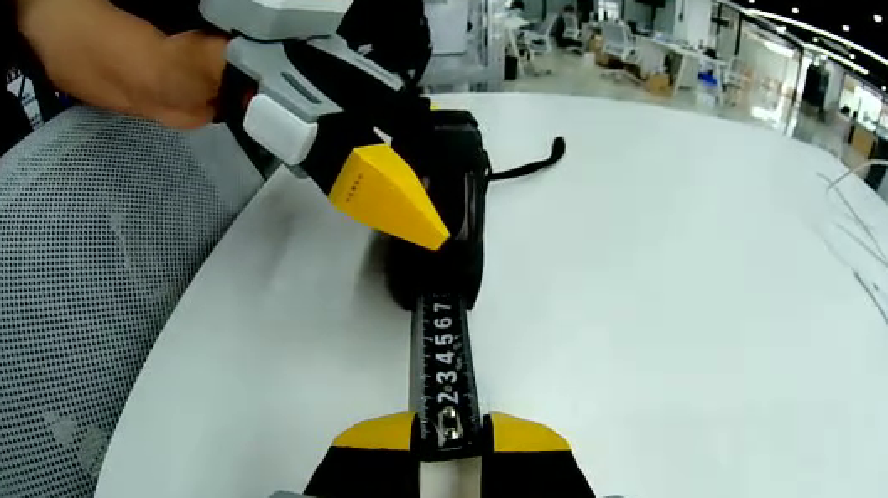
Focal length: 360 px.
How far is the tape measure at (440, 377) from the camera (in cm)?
14.8
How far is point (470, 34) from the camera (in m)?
1.005
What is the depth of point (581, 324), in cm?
17.3
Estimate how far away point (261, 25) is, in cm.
11.9
